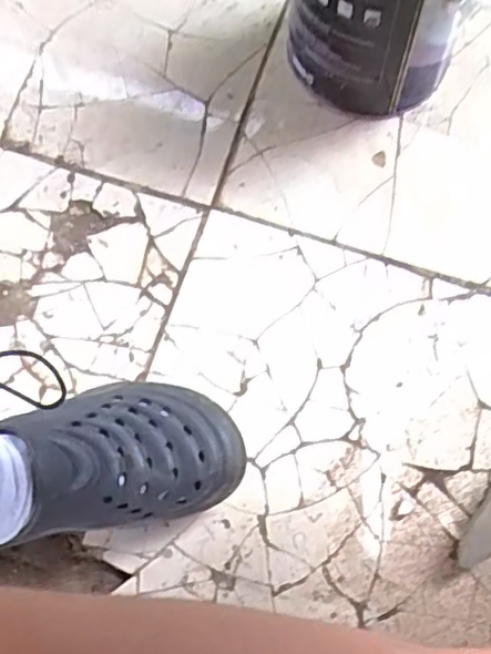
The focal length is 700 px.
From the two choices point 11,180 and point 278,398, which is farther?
point 11,180

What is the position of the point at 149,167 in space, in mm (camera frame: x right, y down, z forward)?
(-85, -138, 647)

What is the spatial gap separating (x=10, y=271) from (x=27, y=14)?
0.237 metres

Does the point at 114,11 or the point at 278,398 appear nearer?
the point at 278,398

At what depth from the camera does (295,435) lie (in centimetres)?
56.5

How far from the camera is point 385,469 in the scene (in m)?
0.551

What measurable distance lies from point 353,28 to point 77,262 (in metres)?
0.289

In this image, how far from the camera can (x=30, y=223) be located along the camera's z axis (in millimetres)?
633

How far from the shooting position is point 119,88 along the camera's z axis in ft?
2.191

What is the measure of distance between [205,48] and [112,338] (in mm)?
282

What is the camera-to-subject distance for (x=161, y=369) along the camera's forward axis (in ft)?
1.922

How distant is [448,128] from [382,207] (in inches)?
3.68

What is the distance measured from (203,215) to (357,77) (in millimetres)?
168

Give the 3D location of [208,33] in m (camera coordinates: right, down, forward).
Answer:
(-0.032, -0.260, 0.671)

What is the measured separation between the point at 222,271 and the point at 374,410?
17.6cm

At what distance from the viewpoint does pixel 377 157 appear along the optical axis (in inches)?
25.04

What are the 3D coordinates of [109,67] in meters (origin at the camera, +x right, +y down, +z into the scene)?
(-0.122, -0.230, 0.670)

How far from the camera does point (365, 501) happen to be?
21.35 inches

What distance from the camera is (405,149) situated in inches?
25.08

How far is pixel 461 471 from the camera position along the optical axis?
1.798 ft
